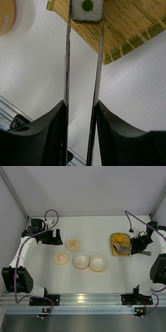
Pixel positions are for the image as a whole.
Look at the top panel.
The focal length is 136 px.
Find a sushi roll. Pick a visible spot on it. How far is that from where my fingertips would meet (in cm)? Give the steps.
Where the fingertips would meet: pixel (80, 102), depth ≈ 14.9 cm
Sushi roll: pixel (87, 8), depth ≈ 17.2 cm
Forward = object depth - fingertip depth = 17.2 - 14.9 = 2.3 cm
Right of the fingertips ≈ 0.9 cm
Down from the fingertips ≈ -11.7 cm
Distance = √(forward² + right² + down²) = √(2.3² + 0.9² + (-11.7)²) = 12.0 cm
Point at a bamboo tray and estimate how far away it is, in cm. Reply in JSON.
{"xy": [139, 27], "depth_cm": 18.0}
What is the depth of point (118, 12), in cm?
18.6
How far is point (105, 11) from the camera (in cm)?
19.0
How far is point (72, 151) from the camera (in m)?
0.379
